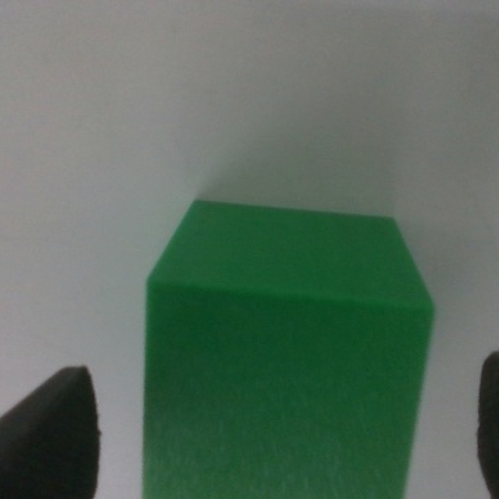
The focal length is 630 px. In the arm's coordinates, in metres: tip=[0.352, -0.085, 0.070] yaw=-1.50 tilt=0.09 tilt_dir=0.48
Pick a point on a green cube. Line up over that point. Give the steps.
Green cube: pixel (290, 305)
Going straight down, the gripper lands at: (299, 403)
Offset right in the image ≈ 0.000 m
Offset up in the image ≈ 0.022 m
Image right, in the arm's axes = (cos(yaw), sin(yaw)) = (cos(-1.50), sin(-1.50)) = (0.071, -0.997)
Image up, in the arm's axes = (-sin(yaw), cos(yaw)) = (0.997, 0.071)
Move = offset right · image right + offset up · image up = 0.000 · (0.071, -0.997) + 0.022 · (0.997, 0.071) = (0.022, 0.002) m
Target = tip + move = (0.352, -0.085) + (0.022, 0.002) = (0.374, -0.083) m
Distance to move = √(0.022² + 0.002²) = 0.022 m
Lined up to begin with (within 0.02 m)? 0.022 ≥ 0.02, so no
